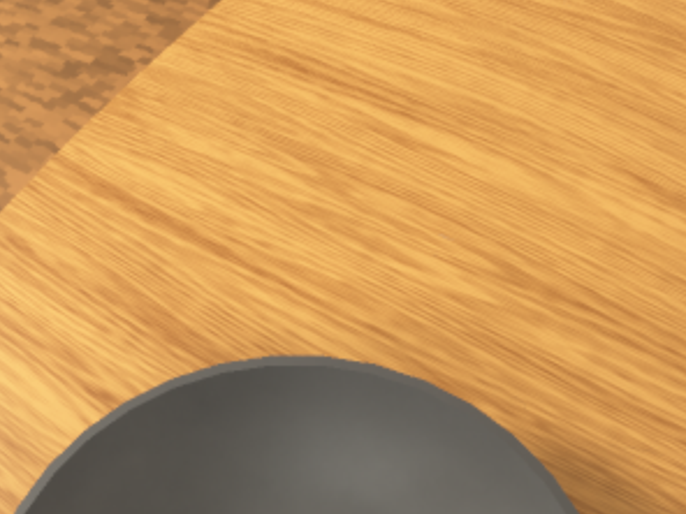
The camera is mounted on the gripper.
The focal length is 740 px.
Estimate the depth separation of the spot at pixel (362,96) relative to the spot at pixel (156,346). (in cm)
6.1
depth check: the spot at pixel (353,244) beyond the spot at pixel (508,512)?
yes
Is the camera more than 40 cm away from the spot at pixel (376,311)?
no
depth of the spot at pixel (33,457)
(in cm)
21.9
In this image, is the spot at pixel (636,434) over 47 cm away from the camera?
no
Calculate the distance from the spot at pixel (636,434) to the spot at pixel (353,244). (in cm)
11.5
